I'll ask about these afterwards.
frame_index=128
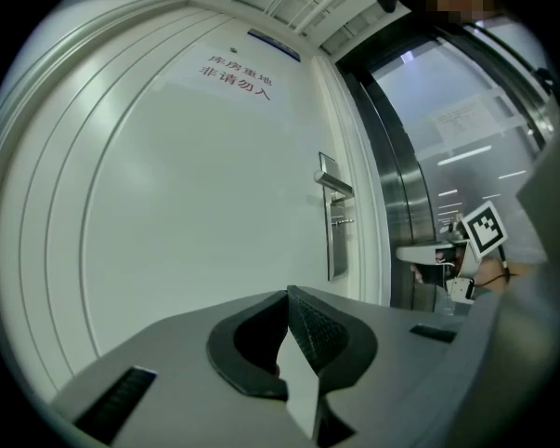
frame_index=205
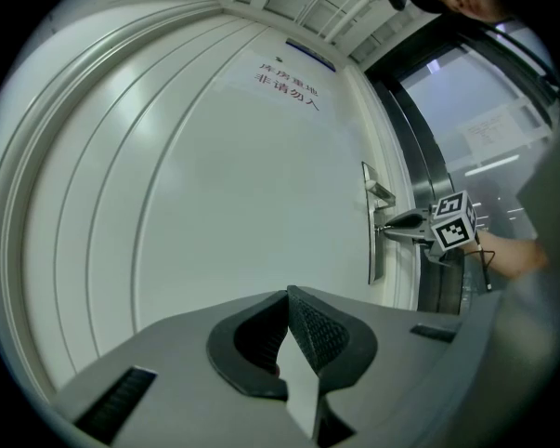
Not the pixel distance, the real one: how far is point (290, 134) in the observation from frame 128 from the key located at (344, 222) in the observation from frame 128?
The real-world distance between point (290, 134) in the observation from frame 128 and the key located at (344, 222) in the observation from frame 128 is approximately 26.1 centimetres.

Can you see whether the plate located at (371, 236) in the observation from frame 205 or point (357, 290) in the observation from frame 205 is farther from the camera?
Between the plate located at (371, 236) in the observation from frame 205 and point (357, 290) in the observation from frame 205, the greater distance from the camera belongs to the plate located at (371, 236) in the observation from frame 205.

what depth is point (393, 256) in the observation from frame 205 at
The z-distance from the camera to point (393, 256) in the observation from frame 205 is 31.6 centimetres.

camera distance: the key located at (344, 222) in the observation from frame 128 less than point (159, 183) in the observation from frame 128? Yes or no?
no

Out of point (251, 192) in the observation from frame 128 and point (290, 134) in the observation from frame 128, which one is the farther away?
Of the pair point (251, 192) in the observation from frame 128 and point (290, 134) in the observation from frame 128, the one farther out is point (290, 134) in the observation from frame 128.

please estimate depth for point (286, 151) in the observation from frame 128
The range from the camera to point (286, 151) in the observation from frame 128 is 28.7 centimetres.

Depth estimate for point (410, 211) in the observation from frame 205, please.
Along the camera's viewing axis, point (410, 211) in the observation from frame 205 is 26.2 centimetres out.

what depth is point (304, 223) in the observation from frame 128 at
The distance from the camera to point (304, 223) in the observation from frame 128 is 28.3 centimetres.

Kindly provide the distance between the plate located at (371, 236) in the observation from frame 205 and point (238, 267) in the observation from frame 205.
The segment joining the plate located at (371, 236) in the observation from frame 205 and point (238, 267) in the observation from frame 205 has a length of 31.4 centimetres.

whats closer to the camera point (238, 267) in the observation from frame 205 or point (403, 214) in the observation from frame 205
Of point (238, 267) in the observation from frame 205 and point (403, 214) in the observation from frame 205, the one in front from the camera's view is point (238, 267) in the observation from frame 205.

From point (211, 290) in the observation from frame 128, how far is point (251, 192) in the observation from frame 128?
The actual distance between point (211, 290) in the observation from frame 128 and point (251, 192) in the observation from frame 128 is close to 16.1 centimetres.

